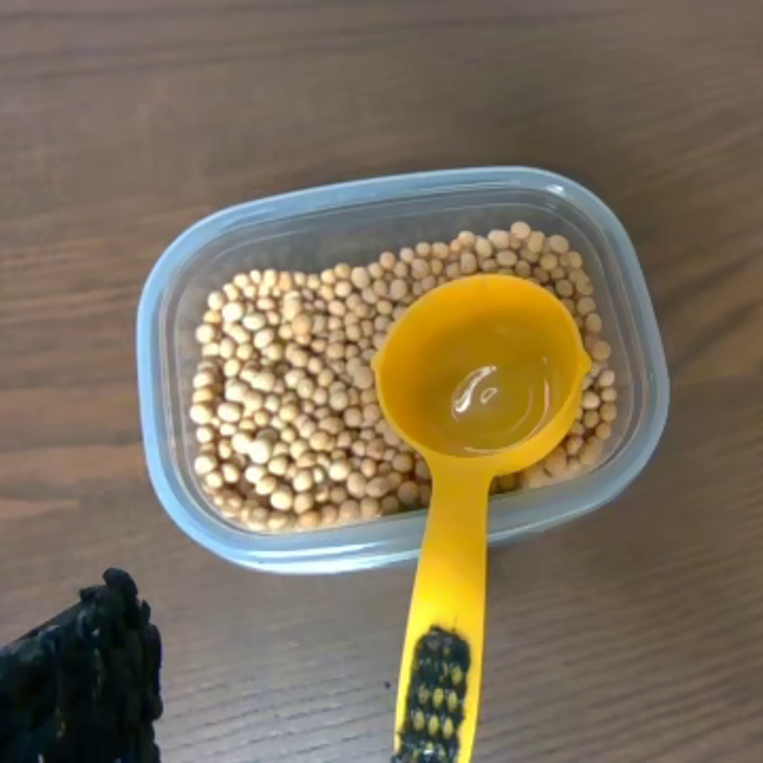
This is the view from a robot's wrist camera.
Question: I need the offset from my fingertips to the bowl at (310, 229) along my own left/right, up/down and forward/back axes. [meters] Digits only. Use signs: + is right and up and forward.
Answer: (-0.055, 0.020, 0.159)

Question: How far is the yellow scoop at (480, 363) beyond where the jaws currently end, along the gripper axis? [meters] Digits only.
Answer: 0.145

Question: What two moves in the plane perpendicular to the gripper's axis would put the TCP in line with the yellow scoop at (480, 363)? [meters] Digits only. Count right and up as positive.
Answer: (0.002, -0.022)

